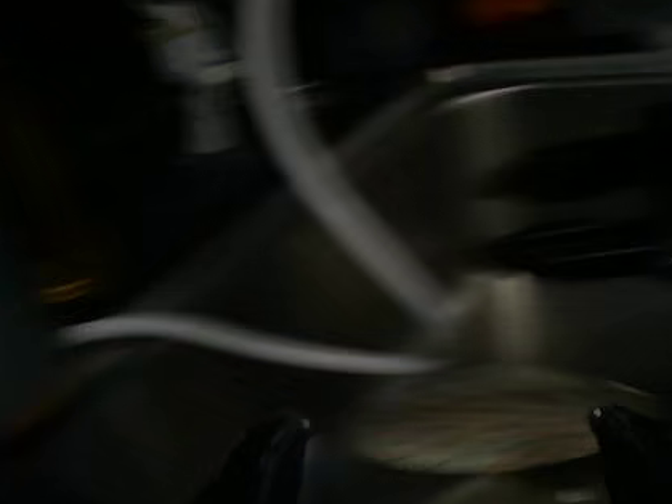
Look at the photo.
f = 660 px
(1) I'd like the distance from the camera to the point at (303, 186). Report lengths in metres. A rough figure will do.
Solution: about 0.33 m
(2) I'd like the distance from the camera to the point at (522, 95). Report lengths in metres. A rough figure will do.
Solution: about 0.56 m
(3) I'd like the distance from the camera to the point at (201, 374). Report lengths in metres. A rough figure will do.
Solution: about 0.38 m
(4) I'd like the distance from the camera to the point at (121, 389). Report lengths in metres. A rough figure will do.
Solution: about 0.35 m
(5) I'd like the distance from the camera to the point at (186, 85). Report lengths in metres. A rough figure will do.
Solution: about 0.45 m
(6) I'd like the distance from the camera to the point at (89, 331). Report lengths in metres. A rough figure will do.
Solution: about 0.35 m
